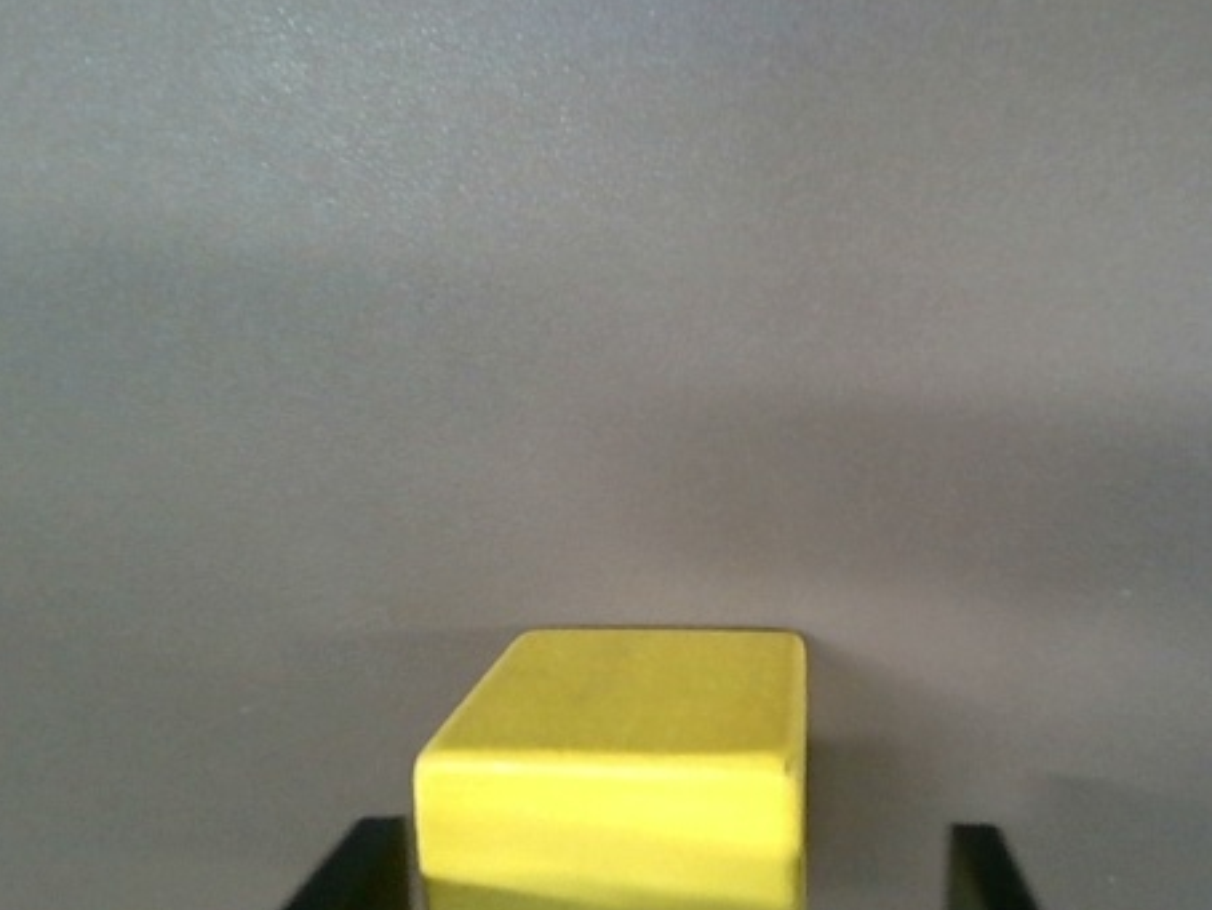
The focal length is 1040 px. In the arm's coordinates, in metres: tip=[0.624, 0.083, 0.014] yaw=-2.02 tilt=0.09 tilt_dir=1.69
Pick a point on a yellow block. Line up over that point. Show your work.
Yellow block: at (610, 887)
Spot straight below the gripper: (688, 860)
Offset right in the image ≈ -0.005 m
Offset up in the image ≈ 0.015 m, after correcting for the viewing angle (in raw pixels, the point is below the landing spot)
Image right, in the arm's axes = (cos(yaw), sin(yaw)) = (cos(-2.02), sin(-2.02)) = (-0.434, -0.901)
Image up, in the arm's axes = (-sin(yaw), cos(yaw)) = (0.901, -0.434)
Move = offset right * image right + offset up * image up = -0.005 * (-0.434, -0.901) + 0.015 * (0.901, -0.434) = (0.016, -0.002) m
Target = tip + move = (0.624, 0.083) + (0.016, -0.002) = (0.640, 0.081) m
Length of the move = sqrt(0.016^2 + (-0.002)^2) = 0.016 m
Lined up to begin with (within 0.02 m)? 0.016 < 0.02, so yes
